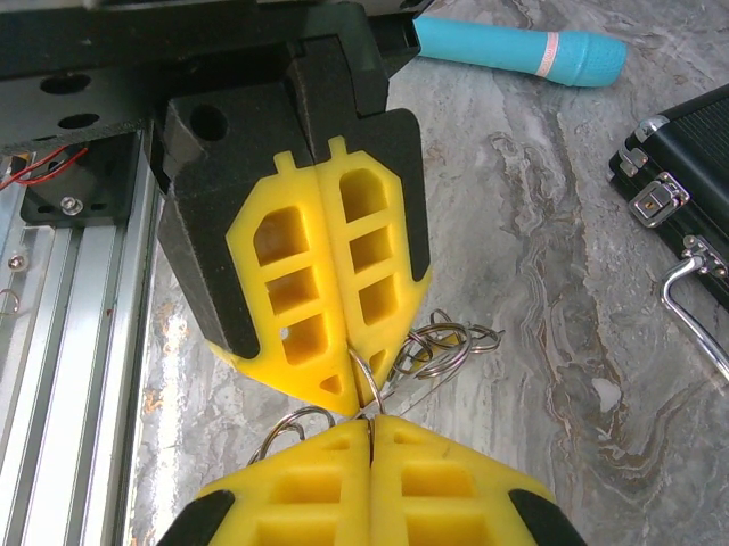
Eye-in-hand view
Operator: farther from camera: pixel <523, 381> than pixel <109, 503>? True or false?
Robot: True
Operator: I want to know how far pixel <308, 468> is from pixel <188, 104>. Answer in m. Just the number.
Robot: 0.064
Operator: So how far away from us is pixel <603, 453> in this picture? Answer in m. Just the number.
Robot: 0.270
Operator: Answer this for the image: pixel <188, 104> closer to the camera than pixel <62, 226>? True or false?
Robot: True
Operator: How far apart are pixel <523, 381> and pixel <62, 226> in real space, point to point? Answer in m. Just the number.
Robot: 0.334
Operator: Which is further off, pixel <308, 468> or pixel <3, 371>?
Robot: pixel <3, 371>
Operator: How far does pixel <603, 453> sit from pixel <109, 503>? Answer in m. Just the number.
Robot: 0.287
